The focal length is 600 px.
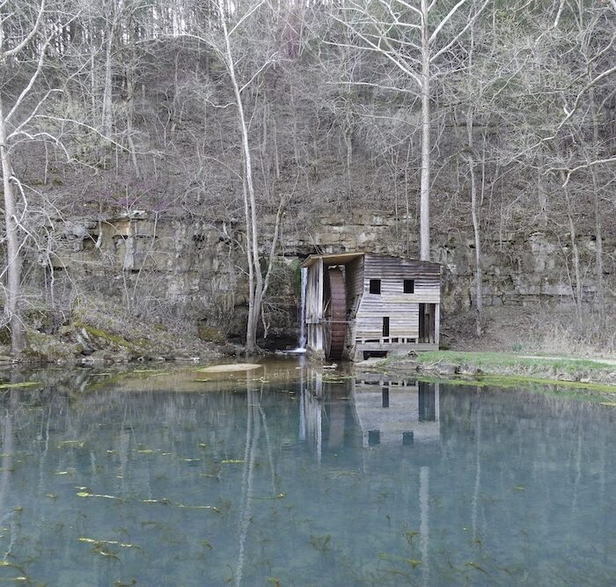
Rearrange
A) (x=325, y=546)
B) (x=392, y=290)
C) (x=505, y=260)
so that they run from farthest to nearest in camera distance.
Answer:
(x=505, y=260) > (x=392, y=290) > (x=325, y=546)

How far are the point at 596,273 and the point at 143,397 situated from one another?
1979cm

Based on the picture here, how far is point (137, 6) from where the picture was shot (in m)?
27.9

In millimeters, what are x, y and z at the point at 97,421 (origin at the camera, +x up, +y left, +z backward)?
(-2171, 3586, -10133)

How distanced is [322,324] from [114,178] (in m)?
12.6

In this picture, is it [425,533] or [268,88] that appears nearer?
[425,533]

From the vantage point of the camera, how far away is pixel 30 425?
31.6 ft

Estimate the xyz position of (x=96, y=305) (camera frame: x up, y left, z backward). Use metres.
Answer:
(-0.44, 7.49, -21.08)

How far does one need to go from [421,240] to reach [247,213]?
6853 millimetres

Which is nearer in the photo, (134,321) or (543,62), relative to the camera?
(543,62)

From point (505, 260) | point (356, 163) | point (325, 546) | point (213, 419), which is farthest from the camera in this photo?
point (356, 163)

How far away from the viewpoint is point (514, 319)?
78.3 feet

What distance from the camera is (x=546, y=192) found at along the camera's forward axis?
2662 cm

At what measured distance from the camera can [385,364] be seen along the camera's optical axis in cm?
1758

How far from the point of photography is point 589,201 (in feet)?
86.5

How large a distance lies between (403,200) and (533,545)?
23.3m

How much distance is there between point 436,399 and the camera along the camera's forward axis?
12328 millimetres

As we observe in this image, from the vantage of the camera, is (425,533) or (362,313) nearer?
(425,533)

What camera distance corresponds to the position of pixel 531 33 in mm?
24578

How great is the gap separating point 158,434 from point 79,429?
4.51ft

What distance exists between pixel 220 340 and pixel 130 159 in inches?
458

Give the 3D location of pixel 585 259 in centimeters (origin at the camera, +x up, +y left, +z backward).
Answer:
(144, -1164, -2497)

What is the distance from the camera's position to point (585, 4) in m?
24.8
